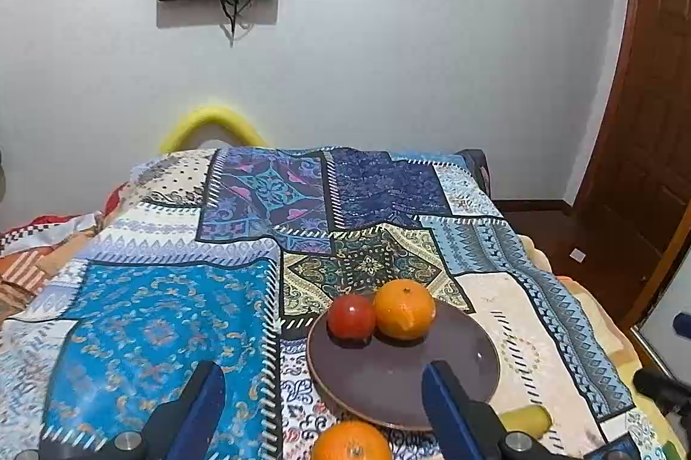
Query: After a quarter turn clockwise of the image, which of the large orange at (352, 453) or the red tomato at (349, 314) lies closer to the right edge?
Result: The red tomato.
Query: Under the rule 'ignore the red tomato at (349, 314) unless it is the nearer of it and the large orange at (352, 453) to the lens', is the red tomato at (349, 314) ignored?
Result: Yes.
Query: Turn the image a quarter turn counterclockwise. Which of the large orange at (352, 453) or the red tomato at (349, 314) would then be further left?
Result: The red tomato.
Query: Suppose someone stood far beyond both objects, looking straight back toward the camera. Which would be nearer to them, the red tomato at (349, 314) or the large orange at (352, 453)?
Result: The red tomato.
